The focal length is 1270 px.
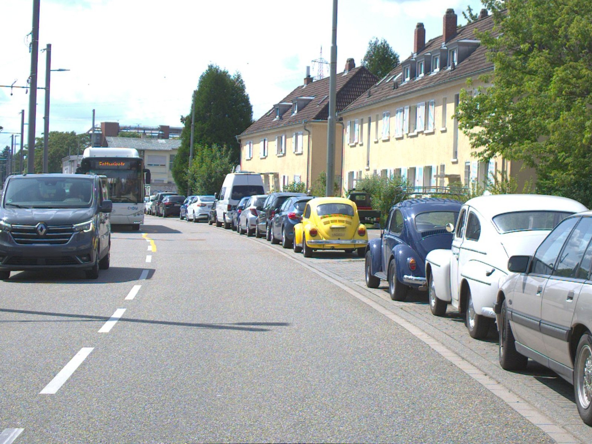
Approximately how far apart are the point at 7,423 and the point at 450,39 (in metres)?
63.6

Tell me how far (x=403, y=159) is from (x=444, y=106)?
7.94m

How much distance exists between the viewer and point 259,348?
41.9 feet

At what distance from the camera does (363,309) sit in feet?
56.1

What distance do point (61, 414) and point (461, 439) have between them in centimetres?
279

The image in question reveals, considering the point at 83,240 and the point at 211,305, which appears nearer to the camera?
the point at 211,305

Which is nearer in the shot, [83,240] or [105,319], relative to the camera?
[105,319]

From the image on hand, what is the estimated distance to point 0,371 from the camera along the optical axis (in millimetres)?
11061

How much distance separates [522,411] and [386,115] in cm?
5877

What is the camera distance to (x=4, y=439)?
7.98 metres

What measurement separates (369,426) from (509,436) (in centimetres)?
92

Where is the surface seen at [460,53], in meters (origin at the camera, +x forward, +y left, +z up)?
(57.76, -7.51, 7.61)

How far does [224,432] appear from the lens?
824 centimetres

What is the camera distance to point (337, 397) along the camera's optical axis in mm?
9690

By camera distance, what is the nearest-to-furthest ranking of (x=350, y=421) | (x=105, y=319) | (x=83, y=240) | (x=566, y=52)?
(x=350, y=421) < (x=105, y=319) < (x=83, y=240) < (x=566, y=52)

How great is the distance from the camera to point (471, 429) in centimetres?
846

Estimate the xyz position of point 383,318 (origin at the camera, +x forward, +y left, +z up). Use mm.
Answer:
(15922, -1101, -1196)

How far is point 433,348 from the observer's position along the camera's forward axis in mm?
12852

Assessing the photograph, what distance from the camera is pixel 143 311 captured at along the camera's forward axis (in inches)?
659

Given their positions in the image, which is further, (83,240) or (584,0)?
(584,0)

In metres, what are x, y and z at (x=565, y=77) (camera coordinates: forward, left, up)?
(39.78, -8.44, 4.49)

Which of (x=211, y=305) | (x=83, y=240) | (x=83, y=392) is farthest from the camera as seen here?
(x=83, y=240)

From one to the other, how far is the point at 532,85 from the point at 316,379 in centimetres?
2783
